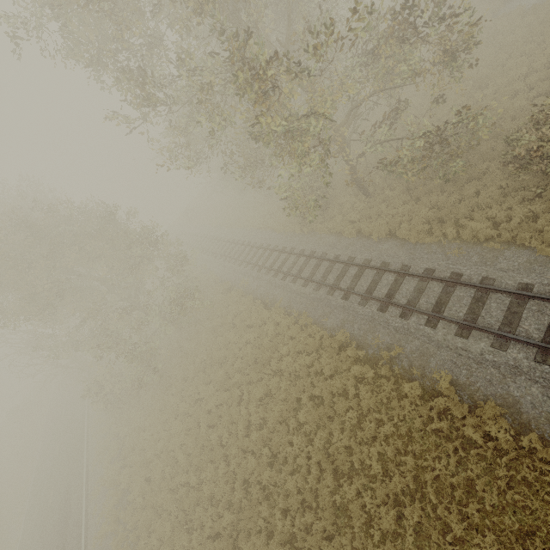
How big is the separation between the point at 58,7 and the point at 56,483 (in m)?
30.4

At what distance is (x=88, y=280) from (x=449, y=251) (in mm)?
23650

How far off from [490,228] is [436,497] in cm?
1008

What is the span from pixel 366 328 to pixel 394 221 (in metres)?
6.32

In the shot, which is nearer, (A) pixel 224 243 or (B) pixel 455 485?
(B) pixel 455 485

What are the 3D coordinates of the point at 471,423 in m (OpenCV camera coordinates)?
(5.88, 4.44, 8.23)

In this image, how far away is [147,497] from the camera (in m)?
15.0

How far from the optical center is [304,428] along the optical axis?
452 inches

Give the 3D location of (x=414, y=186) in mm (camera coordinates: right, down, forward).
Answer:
(8077, -5145, 15906)

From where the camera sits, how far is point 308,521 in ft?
31.3

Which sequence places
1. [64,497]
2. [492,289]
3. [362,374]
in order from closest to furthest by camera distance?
[492,289]
[362,374]
[64,497]

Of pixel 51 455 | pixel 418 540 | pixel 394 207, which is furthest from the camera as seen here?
pixel 51 455

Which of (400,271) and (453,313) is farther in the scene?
(400,271)

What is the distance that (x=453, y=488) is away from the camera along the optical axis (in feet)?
26.1

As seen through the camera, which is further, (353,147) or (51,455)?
(51,455)

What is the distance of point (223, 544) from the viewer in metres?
10.7

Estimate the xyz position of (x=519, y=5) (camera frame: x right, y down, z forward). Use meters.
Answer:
(16.75, -18.46, 18.84)

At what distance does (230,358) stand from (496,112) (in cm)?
2015

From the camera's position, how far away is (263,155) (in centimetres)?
1634

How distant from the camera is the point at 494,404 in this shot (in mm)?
8023

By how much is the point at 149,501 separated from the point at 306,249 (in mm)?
16399

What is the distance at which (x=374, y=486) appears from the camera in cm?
888
